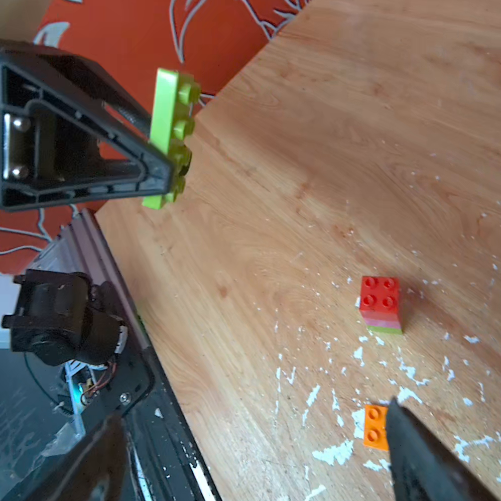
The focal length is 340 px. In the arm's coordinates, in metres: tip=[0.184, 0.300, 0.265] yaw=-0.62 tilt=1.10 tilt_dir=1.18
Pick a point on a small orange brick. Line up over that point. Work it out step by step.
Small orange brick: at (375, 426)
Going straight down, the gripper lands at: (381, 460)
Gap right in the picture: about 0.000 m
Gap up in the picture: about 0.024 m
Picture right, in the arm's axes = (cos(yaw), sin(yaw)) = (cos(-0.62), sin(-0.62)) = (0.814, -0.581)
Picture up, in the arm's axes = (-sin(yaw), cos(yaw)) = (0.581, 0.814)
Move = gap right * picture right + gap up * picture up = 0.000 * (0.814, -0.581) + 0.024 * (0.581, 0.814) = (0.014, 0.020) m
Goal = tip + move = (0.184, 0.300) + (0.014, 0.020) = (0.198, 0.320) m
Distance to move = sqrt(0.014^2 + 0.020^2) = 0.024 m
Already lined up (within 0.02 m)? 0.024 >= 0.02, so no
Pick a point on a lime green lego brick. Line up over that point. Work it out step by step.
Lime green lego brick: at (171, 133)
Going straight down, the gripper lands at: (381, 460)
Gap right in the picture: about -0.039 m
Gap up in the picture: about 0.118 m
Picture right, in the arm's axes = (cos(yaw), sin(yaw)) = (cos(-0.62), sin(-0.62)) = (0.814, -0.581)
Picture up, in the arm's axes = (-sin(yaw), cos(yaw)) = (0.581, 0.814)
Move = gap right * picture right + gap up * picture up = -0.039 * (0.814, -0.581) + 0.118 * (0.581, 0.814) = (0.037, 0.119) m
Goal = tip + move = (0.184, 0.300) + (0.037, 0.119) = (0.221, 0.419) m
Distance to move = sqrt(0.037^2 + 0.119^2) = 0.125 m
Already lined up (within 0.02 m)? 0.125 >= 0.02, so no
